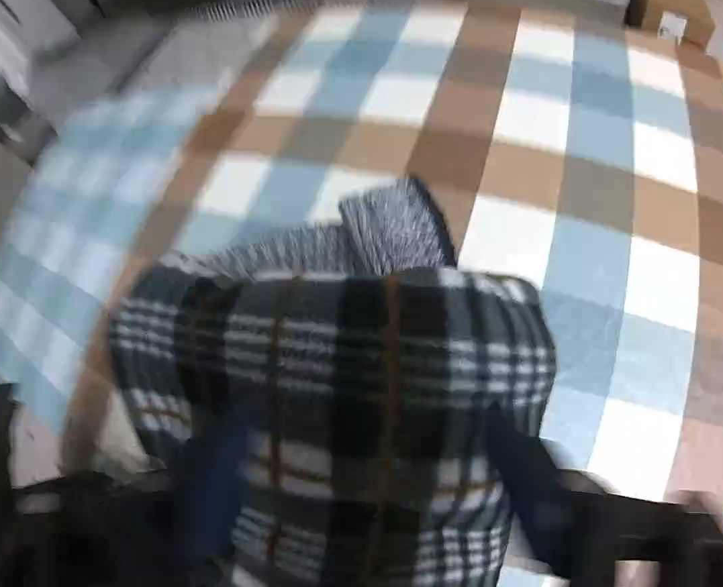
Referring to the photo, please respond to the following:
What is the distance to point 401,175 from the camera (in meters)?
0.32

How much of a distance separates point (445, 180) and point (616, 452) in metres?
0.23

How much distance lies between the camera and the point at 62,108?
4.718 ft

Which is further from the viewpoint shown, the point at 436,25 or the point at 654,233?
the point at 436,25

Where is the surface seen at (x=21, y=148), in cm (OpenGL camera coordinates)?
(-119.6, 50.2, -103.8)

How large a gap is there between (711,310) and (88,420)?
0.53 m

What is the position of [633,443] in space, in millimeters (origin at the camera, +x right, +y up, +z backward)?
(170, -95, -210)

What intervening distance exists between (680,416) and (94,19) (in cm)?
272.8

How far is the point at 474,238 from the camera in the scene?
28.8 cm

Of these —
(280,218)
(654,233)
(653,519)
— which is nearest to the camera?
(653,519)

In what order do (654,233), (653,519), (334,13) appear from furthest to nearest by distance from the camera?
(334,13), (654,233), (653,519)

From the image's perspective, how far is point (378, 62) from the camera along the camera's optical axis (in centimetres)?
38.1

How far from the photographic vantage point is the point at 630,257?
0.25 m

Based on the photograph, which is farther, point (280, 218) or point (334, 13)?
point (334, 13)

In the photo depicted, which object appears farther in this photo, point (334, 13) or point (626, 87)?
point (334, 13)

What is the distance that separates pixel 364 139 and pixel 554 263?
19.1cm

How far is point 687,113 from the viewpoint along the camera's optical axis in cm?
28.0

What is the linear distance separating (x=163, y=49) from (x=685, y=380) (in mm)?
1848

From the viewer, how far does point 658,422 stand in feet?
0.69

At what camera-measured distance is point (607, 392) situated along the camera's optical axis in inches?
8.93

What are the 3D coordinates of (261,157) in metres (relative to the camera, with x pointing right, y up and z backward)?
(-0.094, 0.127, -0.369)

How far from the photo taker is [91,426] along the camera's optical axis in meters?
0.32

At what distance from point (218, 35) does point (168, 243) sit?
4.270 ft
